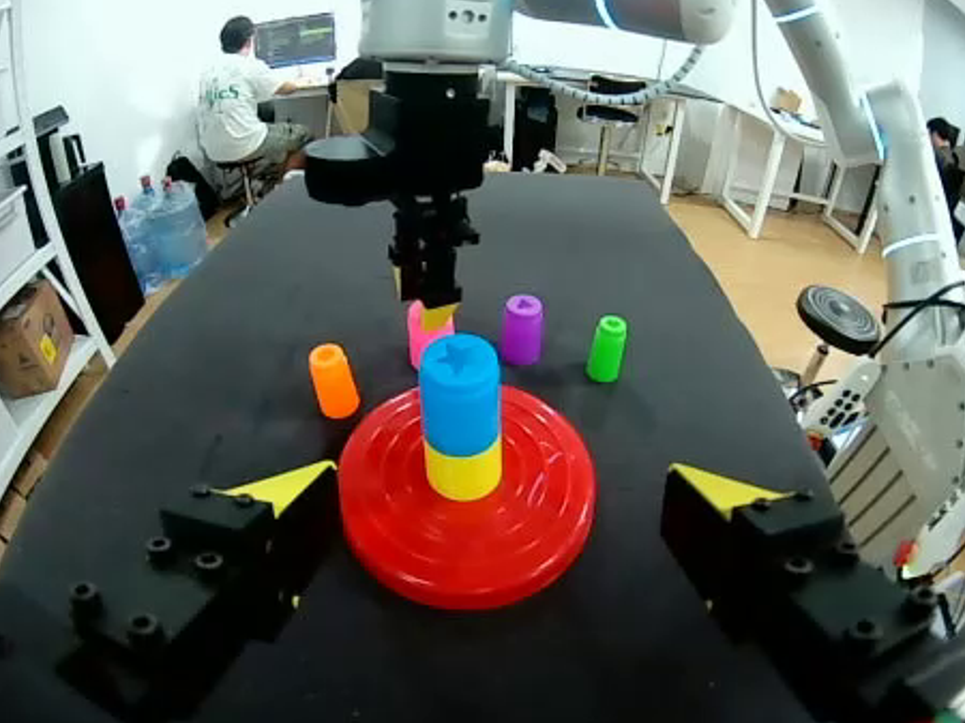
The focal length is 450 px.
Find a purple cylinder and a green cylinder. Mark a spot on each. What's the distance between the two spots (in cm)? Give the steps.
Purple cylinder: at (520, 337), depth ≈ 37.8 cm
Green cylinder: at (612, 333), depth ≈ 35.1 cm
Difference across the image ≈ 7.2 cm
Depth difference = 37.8 - 35.1 = 2.7 cm
Distance = √(difference across the image² + depth difference²) = √(7.2² + 2.7²) = 7.7 cm
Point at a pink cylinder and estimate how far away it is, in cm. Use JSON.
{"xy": [417, 327], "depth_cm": 35.9}
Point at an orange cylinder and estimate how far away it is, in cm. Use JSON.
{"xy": [335, 387], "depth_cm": 31.7}
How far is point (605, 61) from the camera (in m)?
2.85
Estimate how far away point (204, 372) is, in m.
0.36
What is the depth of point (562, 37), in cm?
276.5
